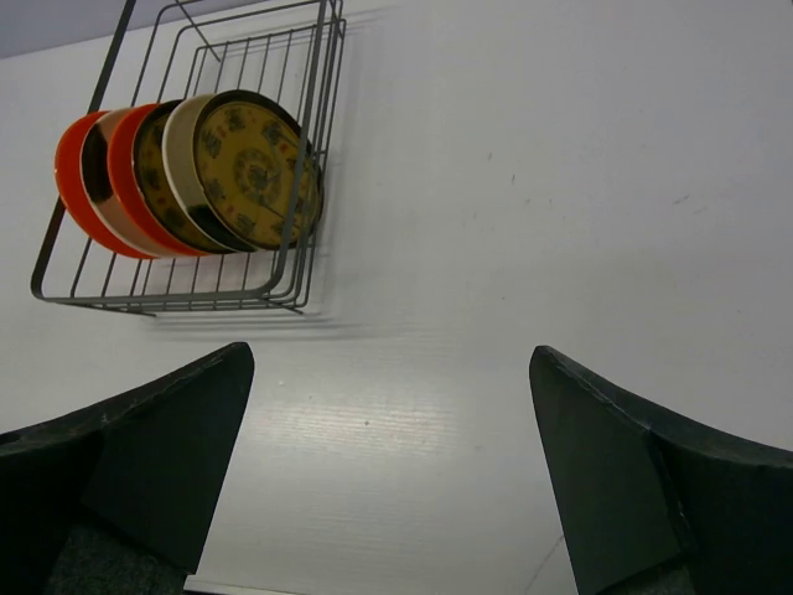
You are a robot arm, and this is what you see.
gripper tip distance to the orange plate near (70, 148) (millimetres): 436
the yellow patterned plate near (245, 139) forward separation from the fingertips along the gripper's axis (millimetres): 315
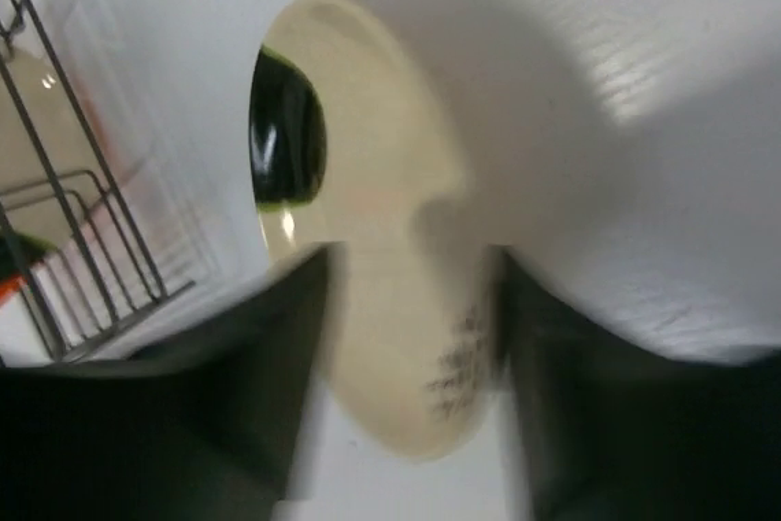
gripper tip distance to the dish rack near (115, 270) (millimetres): 285
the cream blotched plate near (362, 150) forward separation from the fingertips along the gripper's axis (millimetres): 51
